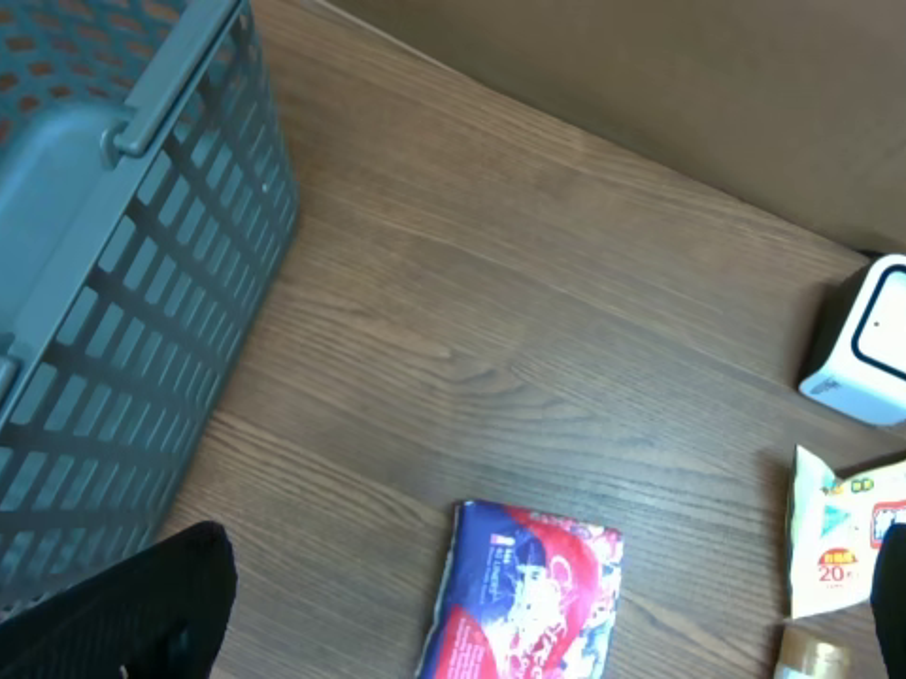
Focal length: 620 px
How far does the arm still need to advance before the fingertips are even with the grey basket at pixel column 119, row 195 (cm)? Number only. 18
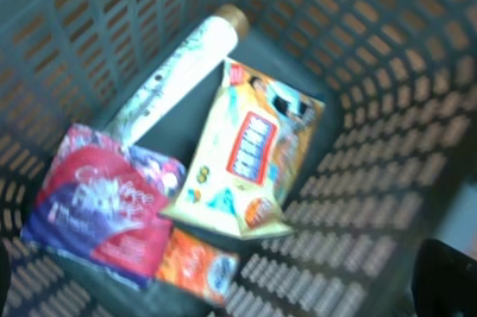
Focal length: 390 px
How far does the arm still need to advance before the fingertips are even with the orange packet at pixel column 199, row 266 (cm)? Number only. 21
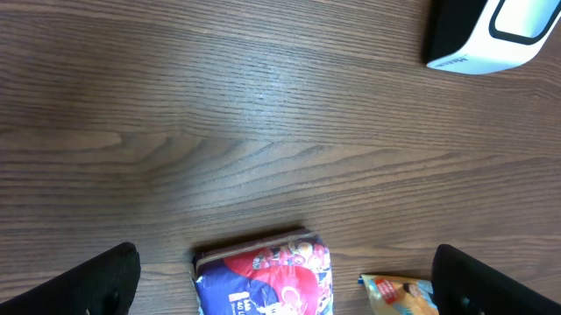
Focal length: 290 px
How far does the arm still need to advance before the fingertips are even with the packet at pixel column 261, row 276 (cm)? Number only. 10
